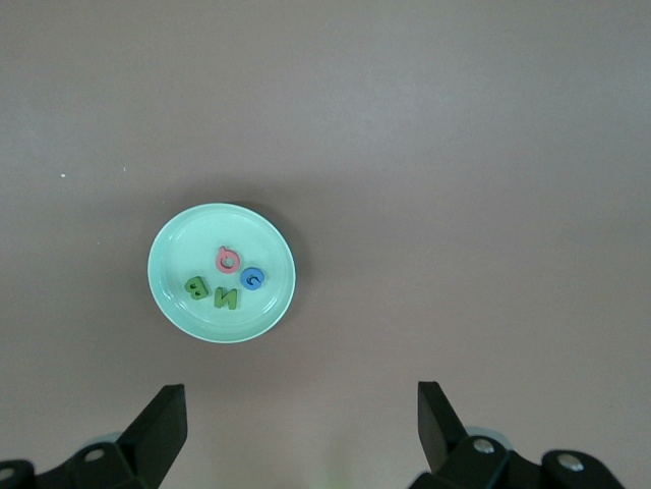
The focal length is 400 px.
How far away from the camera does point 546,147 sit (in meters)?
0.52

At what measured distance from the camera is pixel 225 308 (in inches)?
22.16

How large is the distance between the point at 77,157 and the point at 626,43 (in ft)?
2.35

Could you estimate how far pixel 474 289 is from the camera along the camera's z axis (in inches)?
22.51

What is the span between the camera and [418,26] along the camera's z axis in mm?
483

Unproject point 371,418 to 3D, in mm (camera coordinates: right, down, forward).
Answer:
(70, 272, 621)

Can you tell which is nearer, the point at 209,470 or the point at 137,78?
the point at 137,78

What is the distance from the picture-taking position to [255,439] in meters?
0.62

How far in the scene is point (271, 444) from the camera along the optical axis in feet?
2.06

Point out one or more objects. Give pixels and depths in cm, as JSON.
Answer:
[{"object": "green plate", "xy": [168, 256], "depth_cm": 53.6}]

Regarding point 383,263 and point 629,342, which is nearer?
point 383,263

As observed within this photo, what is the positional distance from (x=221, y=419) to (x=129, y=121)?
0.45 meters

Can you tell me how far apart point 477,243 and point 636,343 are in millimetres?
310

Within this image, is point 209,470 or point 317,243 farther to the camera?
point 209,470

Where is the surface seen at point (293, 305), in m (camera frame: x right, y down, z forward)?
(-0.050, 0.085, 0.569)

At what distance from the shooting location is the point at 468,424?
0.63 m

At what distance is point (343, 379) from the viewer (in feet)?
1.98

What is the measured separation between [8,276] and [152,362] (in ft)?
0.75
